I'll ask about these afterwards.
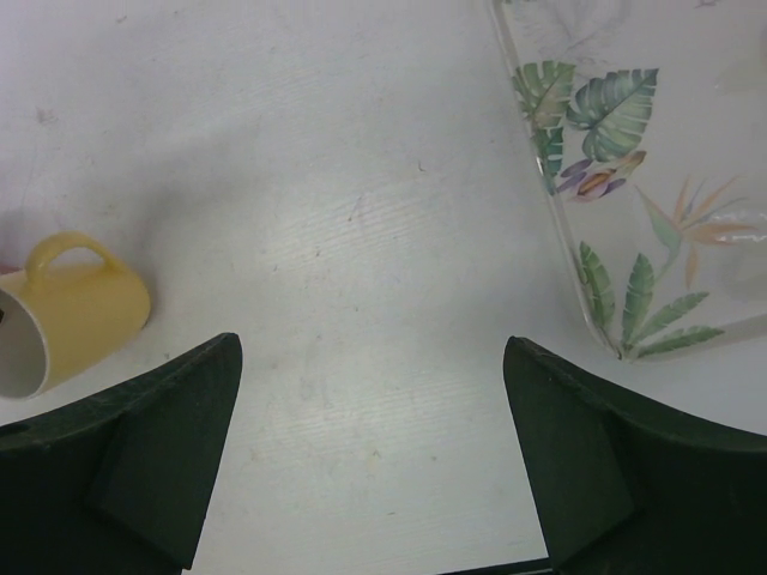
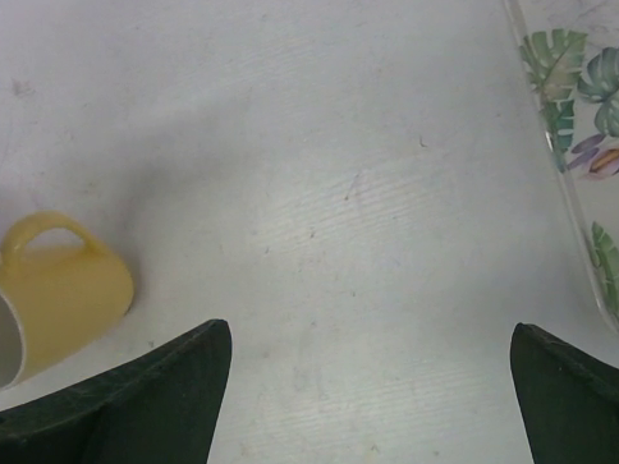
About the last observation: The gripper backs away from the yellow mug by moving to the right.
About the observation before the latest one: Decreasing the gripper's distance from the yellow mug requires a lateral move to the left.
